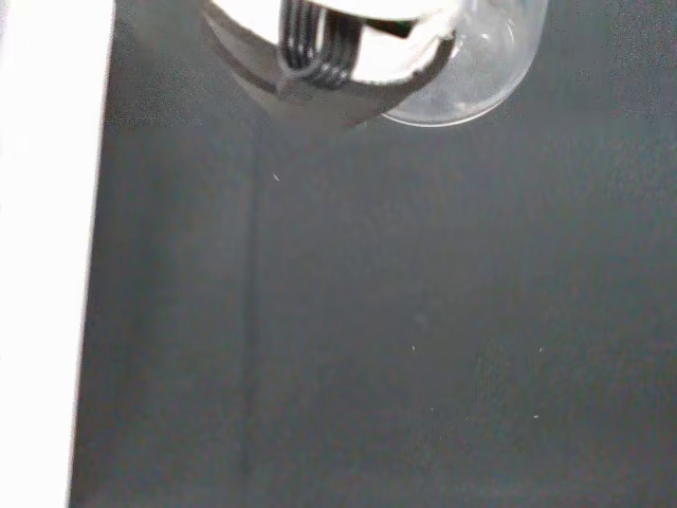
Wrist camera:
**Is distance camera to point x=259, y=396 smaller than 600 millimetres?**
Yep

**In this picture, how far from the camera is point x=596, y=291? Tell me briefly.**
260 millimetres or so.

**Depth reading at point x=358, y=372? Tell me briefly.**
The camera is 254 millimetres from point x=358, y=372.

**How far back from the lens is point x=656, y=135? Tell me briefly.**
Roughly 283 millimetres from the viewpoint.

